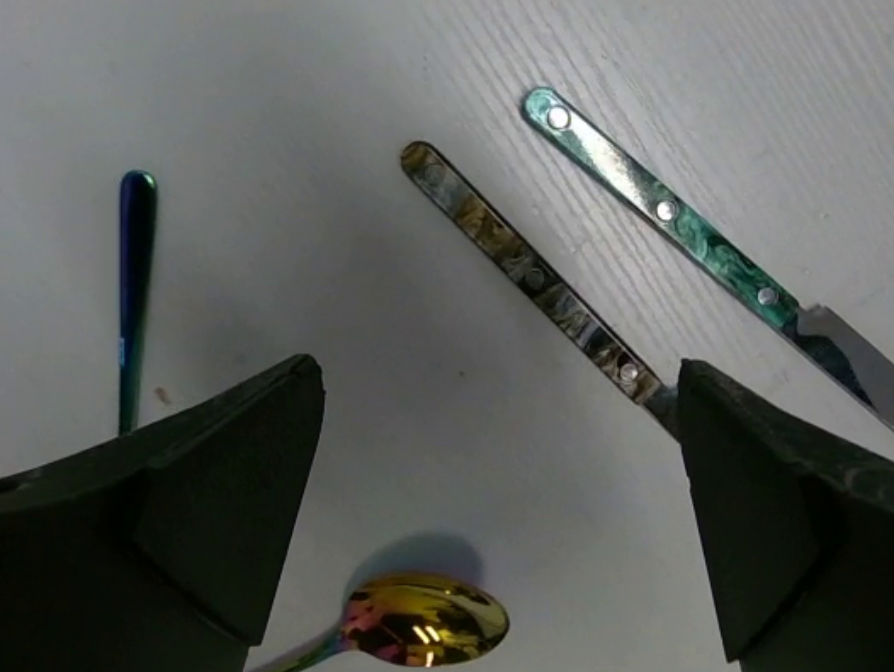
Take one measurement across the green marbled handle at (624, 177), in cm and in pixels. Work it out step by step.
True size ≈ 11.9 cm
Edge pixels: (528, 95), (793, 321)
Apparent size = √((793 − 528)² + (321 − 95)²) = 348 px
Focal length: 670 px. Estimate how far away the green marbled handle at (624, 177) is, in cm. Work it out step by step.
Depth = focal length × true size ÷ apparent size = 670 × 11.9 ÷ 348 = 22.9 cm
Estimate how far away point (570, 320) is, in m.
0.225
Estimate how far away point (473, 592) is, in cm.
21.8
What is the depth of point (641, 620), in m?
0.255
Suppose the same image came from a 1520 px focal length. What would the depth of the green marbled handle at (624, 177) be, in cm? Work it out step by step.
Depth = focal length × true size ÷ apparent size = 1520 × 11.9 ÷ 348 = 52.0 cm
